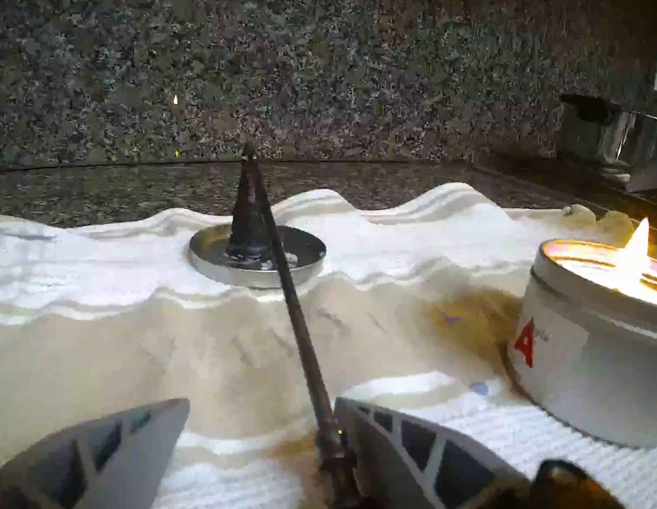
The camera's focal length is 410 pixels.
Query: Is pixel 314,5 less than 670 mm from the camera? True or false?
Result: true
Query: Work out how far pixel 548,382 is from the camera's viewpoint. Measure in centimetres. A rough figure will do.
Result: Pixel 548,382 sits about 15 cm away.
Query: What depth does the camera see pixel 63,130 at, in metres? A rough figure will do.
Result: The depth is 0.43 m.
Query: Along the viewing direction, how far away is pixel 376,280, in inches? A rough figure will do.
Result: It's 9 in away.
